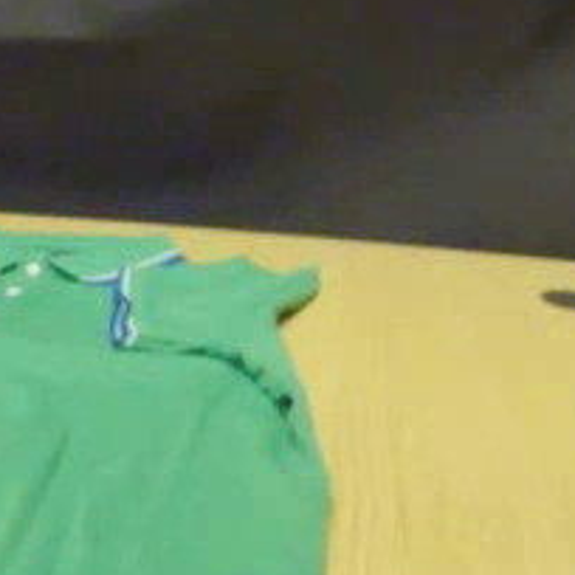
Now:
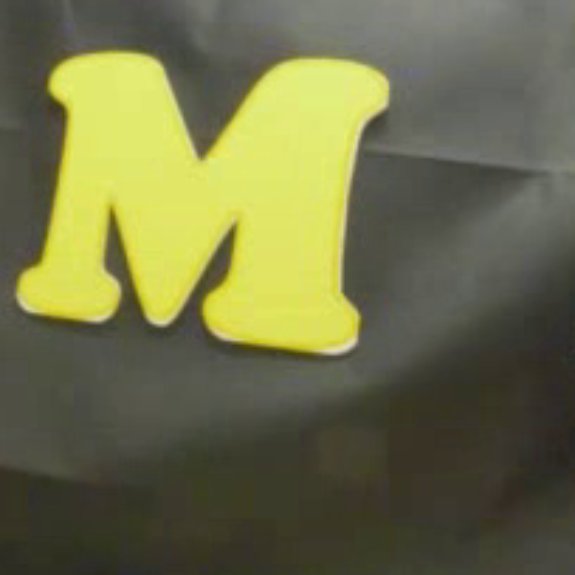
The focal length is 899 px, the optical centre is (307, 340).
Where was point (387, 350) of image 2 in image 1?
out of view
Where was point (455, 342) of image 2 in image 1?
out of view
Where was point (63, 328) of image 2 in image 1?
out of view
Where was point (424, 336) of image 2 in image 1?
out of view
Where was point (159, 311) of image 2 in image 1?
out of view
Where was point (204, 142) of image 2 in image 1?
out of view
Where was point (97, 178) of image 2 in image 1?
out of view
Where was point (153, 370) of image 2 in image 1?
out of view
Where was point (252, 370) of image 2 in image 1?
out of view
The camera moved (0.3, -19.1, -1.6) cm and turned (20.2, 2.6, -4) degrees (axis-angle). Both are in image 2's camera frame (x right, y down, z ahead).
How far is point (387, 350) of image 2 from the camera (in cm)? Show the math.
Match in image 1: out of view, so can't triangulate
Depth by eye ~ 80.8 cm
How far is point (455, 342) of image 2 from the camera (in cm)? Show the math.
Match in image 1: out of view, so can't triangulate
Depth by eye ~ 79.4 cm
